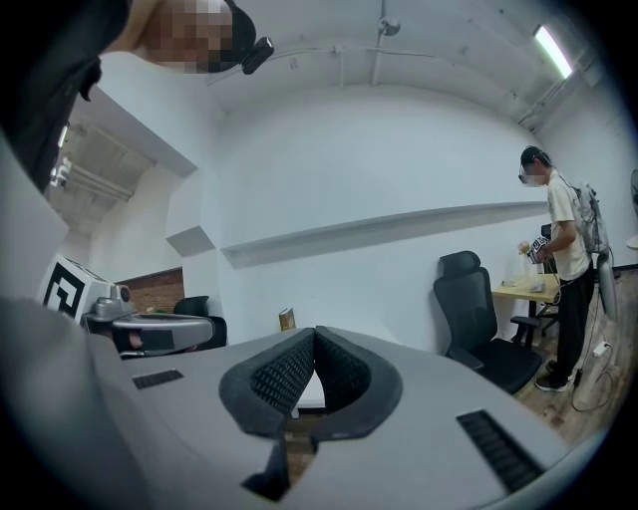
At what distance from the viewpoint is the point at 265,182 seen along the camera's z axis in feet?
3.271

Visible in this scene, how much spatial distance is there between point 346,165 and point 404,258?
775mm

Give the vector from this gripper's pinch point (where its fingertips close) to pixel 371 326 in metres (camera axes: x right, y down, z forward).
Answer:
(0.378, 0.472, 0.868)

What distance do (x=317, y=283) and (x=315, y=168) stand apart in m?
0.805

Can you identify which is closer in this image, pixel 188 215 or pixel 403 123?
pixel 188 215

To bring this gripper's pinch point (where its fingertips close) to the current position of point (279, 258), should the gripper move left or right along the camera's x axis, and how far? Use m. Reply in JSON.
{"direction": "left", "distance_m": 0.282}

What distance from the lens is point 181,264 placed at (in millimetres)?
1082

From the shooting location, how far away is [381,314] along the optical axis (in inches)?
38.47

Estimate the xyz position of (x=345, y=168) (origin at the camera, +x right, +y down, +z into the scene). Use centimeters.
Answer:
(18.3, -57.5, 95.3)

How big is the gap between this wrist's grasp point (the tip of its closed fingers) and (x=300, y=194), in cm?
96.1

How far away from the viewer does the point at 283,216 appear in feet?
3.112

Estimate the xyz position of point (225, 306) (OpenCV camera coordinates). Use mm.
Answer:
(-651, 379, 925)

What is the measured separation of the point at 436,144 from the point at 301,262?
149.4 centimetres

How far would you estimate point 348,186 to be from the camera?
93.4cm

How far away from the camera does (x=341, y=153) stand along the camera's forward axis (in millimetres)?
973

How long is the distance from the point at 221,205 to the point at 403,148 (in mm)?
1463

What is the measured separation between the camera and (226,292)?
97.0cm

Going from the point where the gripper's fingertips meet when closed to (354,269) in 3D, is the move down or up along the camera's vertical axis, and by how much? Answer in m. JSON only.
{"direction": "down", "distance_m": 0.067}

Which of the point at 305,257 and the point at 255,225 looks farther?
the point at 305,257

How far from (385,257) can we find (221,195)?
132.5 centimetres

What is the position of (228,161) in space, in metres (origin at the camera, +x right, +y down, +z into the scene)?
(-0.773, -0.777, 1.067)

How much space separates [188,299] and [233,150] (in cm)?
126.1

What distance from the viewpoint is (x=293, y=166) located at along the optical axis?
0.992 m

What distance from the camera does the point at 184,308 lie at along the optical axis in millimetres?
778

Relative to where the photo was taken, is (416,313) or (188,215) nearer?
(188,215)
